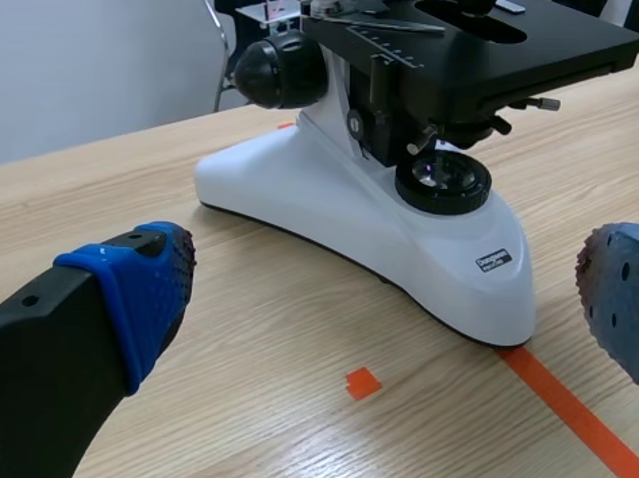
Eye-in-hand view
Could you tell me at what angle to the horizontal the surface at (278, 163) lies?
19 deg.

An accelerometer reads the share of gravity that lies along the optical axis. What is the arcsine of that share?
40 deg.

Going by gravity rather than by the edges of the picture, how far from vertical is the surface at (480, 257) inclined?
70 deg.

